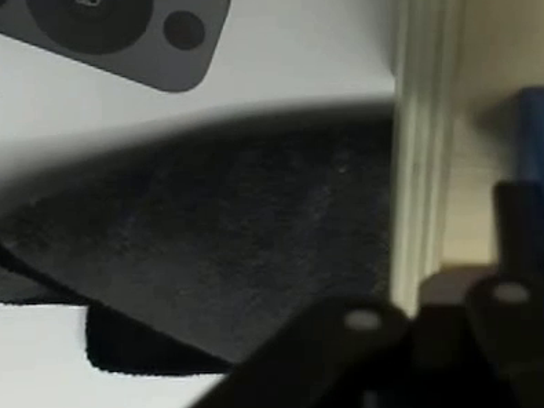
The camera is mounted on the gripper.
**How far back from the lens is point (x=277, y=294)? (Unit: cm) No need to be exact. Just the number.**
34

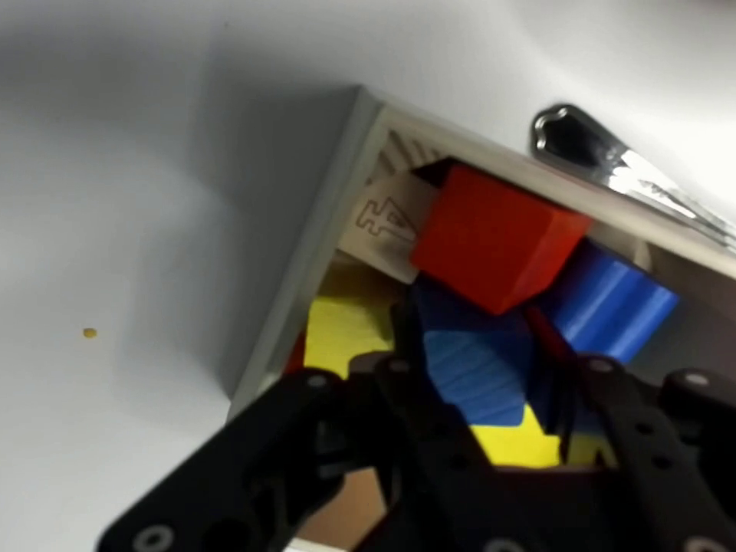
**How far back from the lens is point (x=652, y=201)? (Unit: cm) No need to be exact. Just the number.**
20

